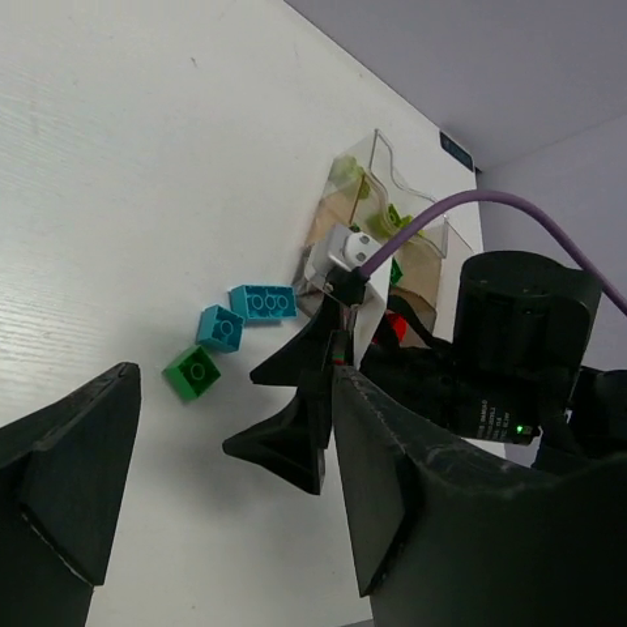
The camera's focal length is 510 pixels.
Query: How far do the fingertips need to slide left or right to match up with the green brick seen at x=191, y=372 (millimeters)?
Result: That's 45 mm to the left.
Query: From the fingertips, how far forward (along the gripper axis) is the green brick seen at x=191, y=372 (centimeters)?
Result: Looks like 14.4 cm.
